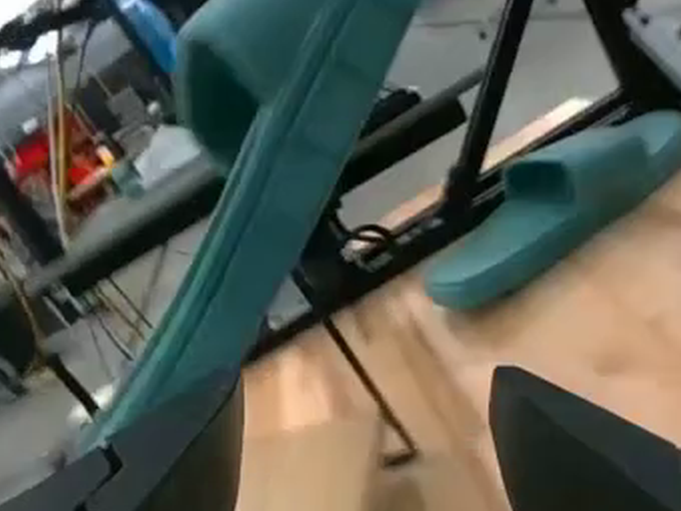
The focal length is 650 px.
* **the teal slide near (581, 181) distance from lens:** 20 in.
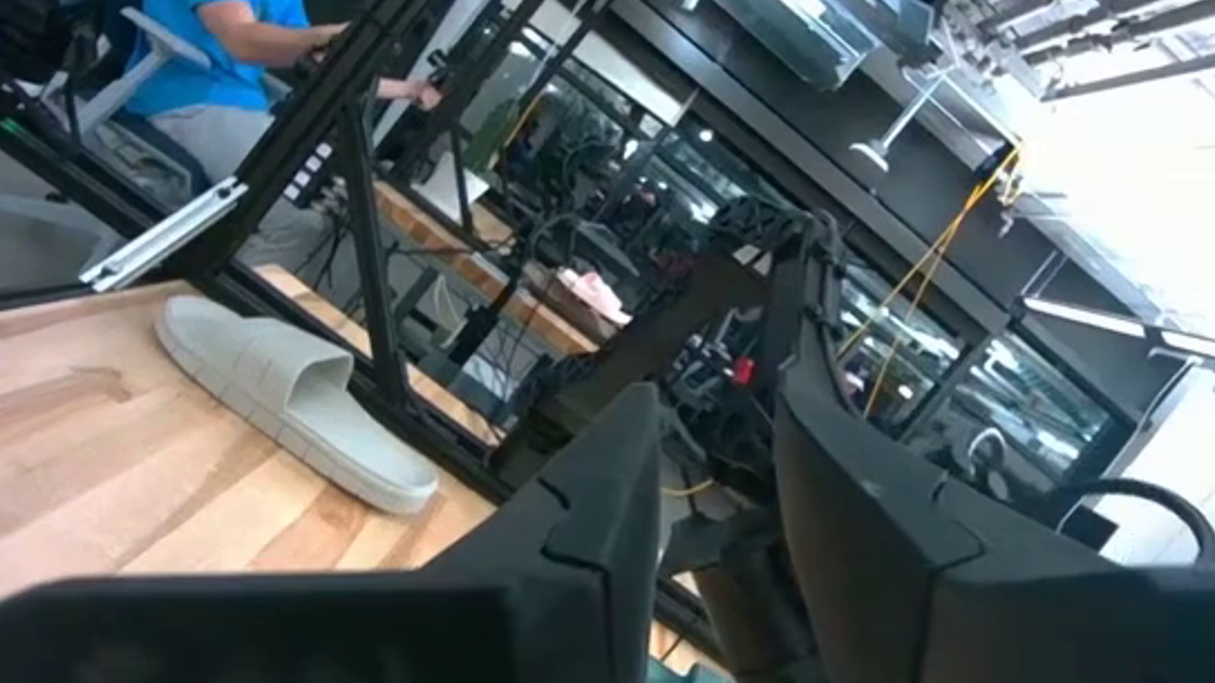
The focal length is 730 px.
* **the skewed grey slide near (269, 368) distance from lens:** 22 in.
